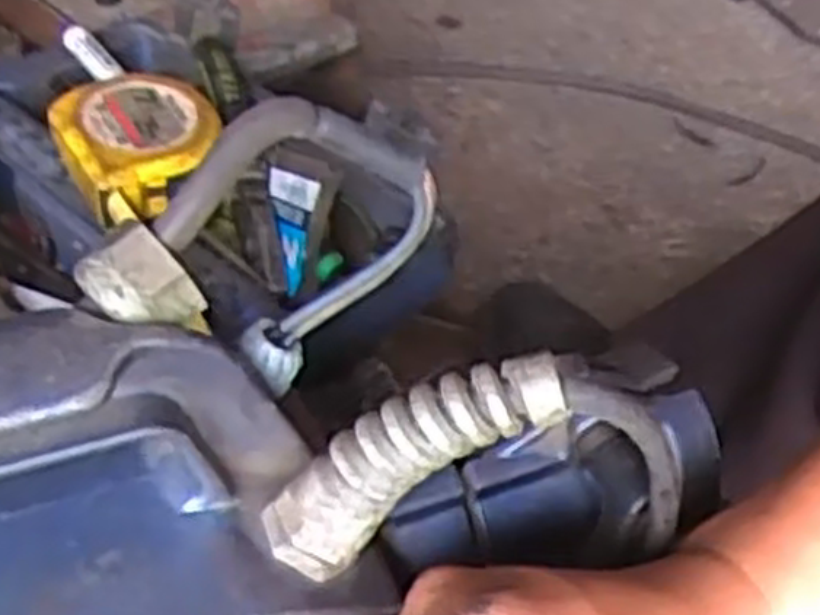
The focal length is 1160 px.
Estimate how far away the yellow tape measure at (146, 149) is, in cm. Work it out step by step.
Endpoints: (48, 129), (222, 129)
True size ≈ 8.4 cm
Size in the image = 222 - 48 = 174 px
Depth = focal length * true size / size in the image = 1160 * 8.4 / 174 = 56.0 cm
